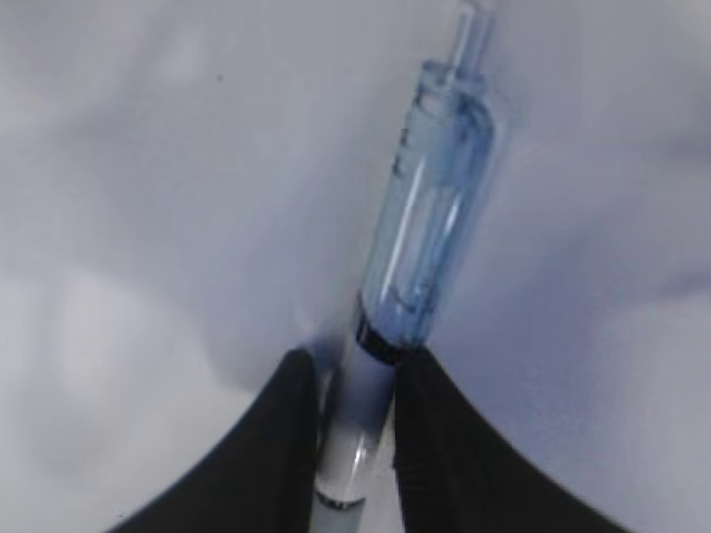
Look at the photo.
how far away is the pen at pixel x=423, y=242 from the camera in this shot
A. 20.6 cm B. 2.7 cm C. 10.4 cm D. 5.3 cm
C
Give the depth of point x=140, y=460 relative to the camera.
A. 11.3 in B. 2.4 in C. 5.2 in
C
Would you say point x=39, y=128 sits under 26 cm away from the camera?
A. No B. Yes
B
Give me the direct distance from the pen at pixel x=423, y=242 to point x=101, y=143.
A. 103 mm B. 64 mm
B
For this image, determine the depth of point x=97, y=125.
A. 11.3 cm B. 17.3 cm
A
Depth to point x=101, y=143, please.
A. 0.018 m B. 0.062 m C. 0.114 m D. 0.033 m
C
